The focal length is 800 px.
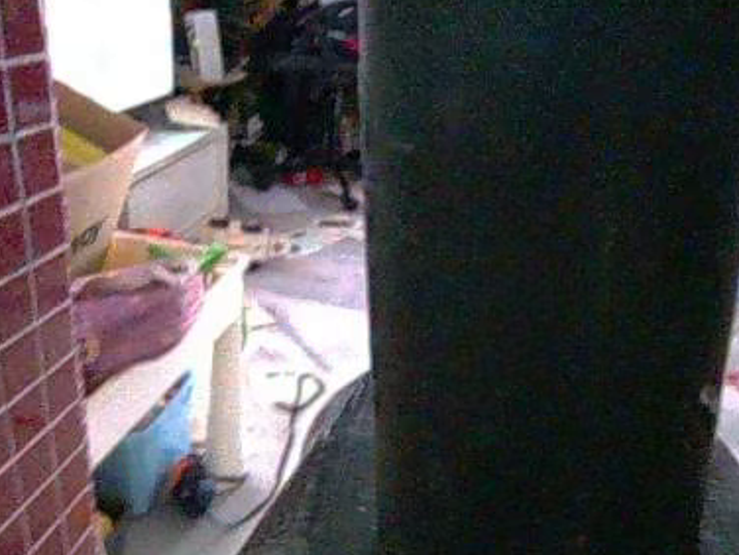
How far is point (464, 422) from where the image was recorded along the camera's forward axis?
5.4cm

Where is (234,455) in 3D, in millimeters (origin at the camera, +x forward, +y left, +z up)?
(1317, 220, -294)

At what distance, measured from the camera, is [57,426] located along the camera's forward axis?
72.6cm

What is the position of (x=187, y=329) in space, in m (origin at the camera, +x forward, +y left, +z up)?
(0.958, 0.212, -0.062)

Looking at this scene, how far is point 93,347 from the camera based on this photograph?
885mm

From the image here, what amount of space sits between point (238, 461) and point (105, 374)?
0.477 meters

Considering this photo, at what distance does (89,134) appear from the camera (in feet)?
3.822

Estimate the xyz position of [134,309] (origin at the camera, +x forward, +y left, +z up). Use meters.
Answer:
(0.930, 0.264, -0.038)

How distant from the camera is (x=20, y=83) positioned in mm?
604

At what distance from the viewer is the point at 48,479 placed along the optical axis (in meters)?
0.719

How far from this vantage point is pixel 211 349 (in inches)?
48.87

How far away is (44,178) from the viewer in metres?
0.649

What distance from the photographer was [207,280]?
114.3cm
